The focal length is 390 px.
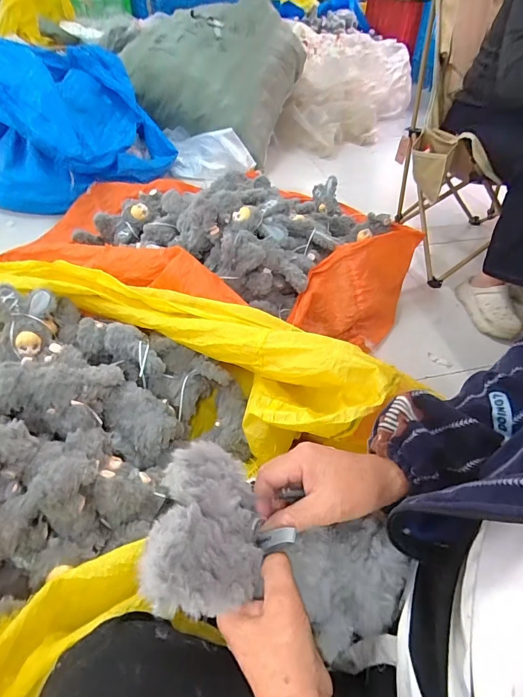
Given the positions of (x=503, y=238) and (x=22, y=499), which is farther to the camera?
(x=503, y=238)

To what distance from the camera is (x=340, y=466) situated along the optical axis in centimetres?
31.7

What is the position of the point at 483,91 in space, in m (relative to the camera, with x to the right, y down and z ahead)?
(0.580, -0.673, 0.994)

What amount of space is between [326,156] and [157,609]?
7.364ft

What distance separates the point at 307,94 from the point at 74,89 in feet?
4.040

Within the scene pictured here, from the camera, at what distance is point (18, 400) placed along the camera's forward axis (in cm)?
69.3

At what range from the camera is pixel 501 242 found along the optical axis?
1.003m

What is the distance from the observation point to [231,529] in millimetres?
291

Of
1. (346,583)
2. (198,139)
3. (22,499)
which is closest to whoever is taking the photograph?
(346,583)

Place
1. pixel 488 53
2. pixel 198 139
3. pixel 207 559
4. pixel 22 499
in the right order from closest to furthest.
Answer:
pixel 207 559 < pixel 22 499 < pixel 488 53 < pixel 198 139

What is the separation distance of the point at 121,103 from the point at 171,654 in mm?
1815

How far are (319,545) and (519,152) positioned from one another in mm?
1087

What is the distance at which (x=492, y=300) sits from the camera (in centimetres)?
111.5

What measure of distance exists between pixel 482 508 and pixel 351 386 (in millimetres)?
455

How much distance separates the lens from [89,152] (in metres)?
1.487

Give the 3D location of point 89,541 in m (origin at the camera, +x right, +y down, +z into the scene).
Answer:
(-0.283, 0.317, 0.659)

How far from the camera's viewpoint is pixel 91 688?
24.6 cm

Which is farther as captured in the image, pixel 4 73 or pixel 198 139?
pixel 198 139

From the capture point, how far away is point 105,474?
0.676 metres

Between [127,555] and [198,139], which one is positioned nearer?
[127,555]

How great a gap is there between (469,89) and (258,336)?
3.166 feet

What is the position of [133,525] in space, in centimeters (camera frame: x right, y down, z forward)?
(-22.1, 30.8, 69.3)

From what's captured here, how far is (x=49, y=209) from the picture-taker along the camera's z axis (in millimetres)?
1537
